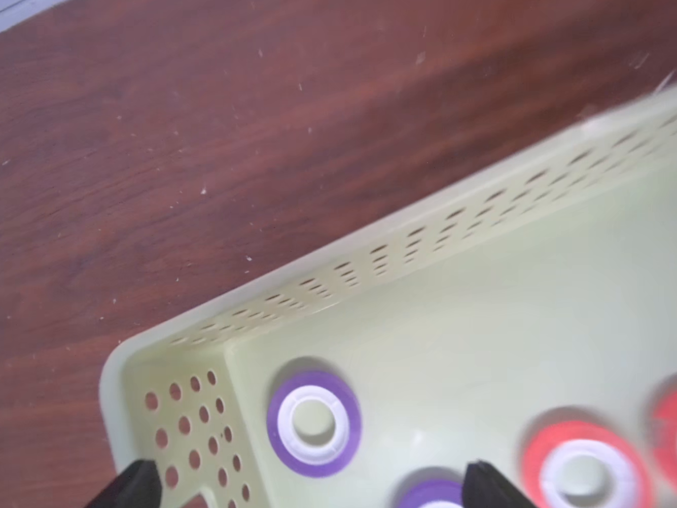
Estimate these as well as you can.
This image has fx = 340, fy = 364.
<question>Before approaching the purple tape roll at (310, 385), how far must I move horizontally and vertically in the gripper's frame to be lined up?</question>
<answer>0.1 inches left and 2.0 inches down</answer>
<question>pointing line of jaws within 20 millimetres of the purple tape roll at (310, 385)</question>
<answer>no</answer>
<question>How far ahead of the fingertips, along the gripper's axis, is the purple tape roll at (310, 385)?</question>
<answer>3.2 inches</answer>
